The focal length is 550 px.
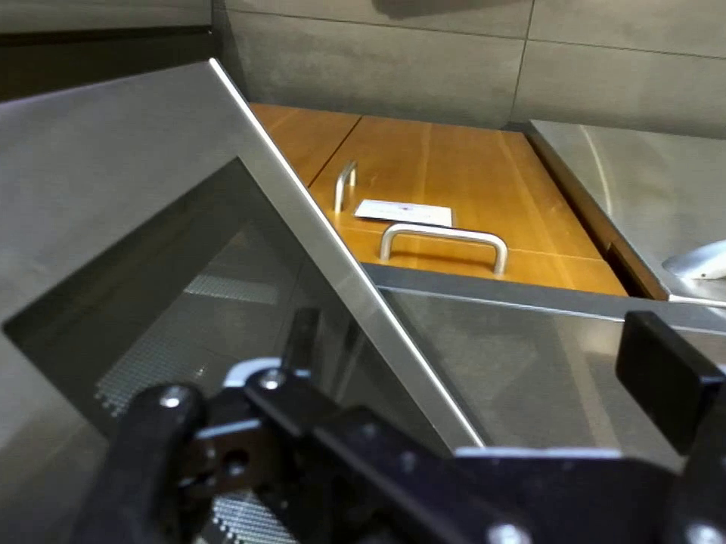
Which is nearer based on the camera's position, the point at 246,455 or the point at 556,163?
the point at 246,455

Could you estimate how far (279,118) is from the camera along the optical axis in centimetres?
98.7

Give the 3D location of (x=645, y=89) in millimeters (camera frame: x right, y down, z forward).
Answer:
(542, -350, 1055)

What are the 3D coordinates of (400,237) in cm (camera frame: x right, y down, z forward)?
(3.4, -3.1, 50.7)

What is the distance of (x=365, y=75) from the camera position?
1.125 m

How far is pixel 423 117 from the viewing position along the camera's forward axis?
1.142 m

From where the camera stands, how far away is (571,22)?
102.8 cm

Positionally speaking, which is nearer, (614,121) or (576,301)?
(576,301)

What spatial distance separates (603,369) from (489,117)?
2.775 ft

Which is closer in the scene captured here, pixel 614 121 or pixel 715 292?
pixel 715 292

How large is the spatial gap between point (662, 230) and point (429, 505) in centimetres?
51.8

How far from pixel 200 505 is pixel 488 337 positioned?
0.289m

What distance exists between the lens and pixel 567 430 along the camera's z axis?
0.400m

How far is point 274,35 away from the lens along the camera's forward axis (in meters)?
1.116

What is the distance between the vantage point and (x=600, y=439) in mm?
399

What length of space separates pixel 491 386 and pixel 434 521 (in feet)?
1.098

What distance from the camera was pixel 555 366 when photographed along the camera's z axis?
1.240 feet

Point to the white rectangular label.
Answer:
[404,213]
